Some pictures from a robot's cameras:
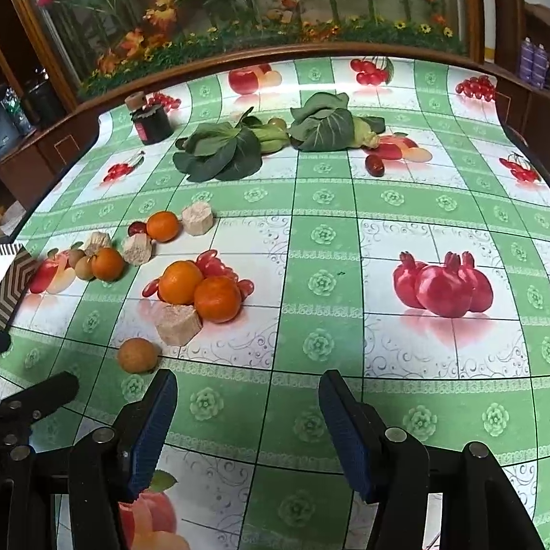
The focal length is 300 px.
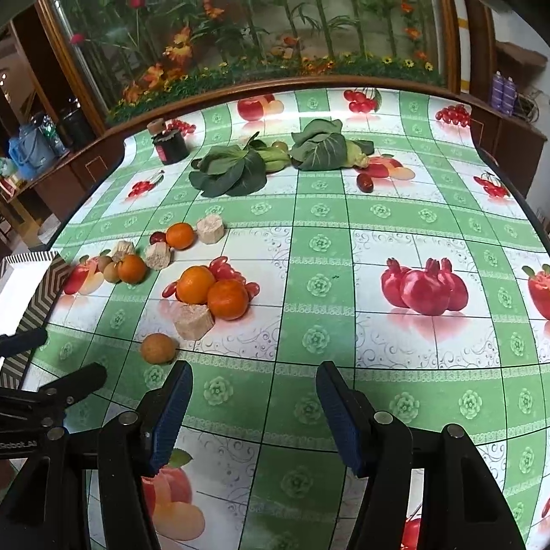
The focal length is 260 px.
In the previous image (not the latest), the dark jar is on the left.
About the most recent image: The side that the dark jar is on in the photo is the left.
